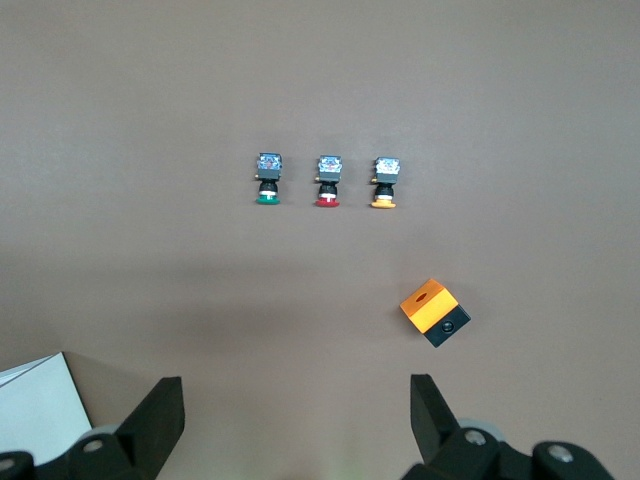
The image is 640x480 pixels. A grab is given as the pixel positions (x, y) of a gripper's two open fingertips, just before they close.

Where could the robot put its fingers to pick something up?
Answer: [[413, 331], [457, 294]]

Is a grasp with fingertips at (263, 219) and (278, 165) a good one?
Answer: No

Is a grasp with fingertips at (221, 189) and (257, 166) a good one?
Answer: No

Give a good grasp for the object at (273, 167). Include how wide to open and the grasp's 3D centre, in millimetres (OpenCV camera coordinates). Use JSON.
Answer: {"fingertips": [[253, 178], [287, 180]], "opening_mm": 54, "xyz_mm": [-83, -100, 622]}

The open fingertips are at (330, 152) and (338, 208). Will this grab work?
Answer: Yes

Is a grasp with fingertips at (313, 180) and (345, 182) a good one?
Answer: Yes

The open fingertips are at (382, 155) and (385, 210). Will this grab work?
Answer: Yes

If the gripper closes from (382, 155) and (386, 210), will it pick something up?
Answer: Yes

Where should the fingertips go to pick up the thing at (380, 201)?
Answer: [[366, 181], [400, 184]]

